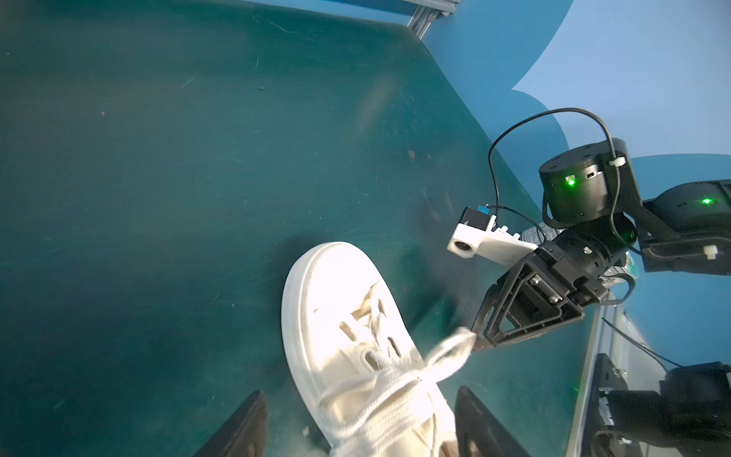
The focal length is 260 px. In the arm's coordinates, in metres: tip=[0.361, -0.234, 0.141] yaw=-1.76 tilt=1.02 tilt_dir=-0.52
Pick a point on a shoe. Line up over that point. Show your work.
Shoe: pixel (364, 376)
Spot straight below the gripper: (280, 392)
Gap right in the image ≈ 0.039 m
Gap up in the image ≈ 0.009 m
Image right, in the arm's axes = (cos(yaw), sin(yaw)) = (cos(-1.76), sin(-1.76)) = (-0.188, -0.982)
Image up, in the arm's axes = (-sin(yaw), cos(yaw)) = (0.982, -0.188)
Move = gap right × image right + gap up × image up = 0.039 × (-0.188, -0.982) + 0.009 × (0.982, -0.188) = (0.002, -0.040) m
New position = tip + move = (0.361, -0.234) + (0.002, -0.040) = (0.363, -0.274) m
Distance to move = √(0.002² + (-0.040)²) = 0.040 m
Lined up to begin with (within 0.02 m)? 0.040 ≥ 0.02, so no
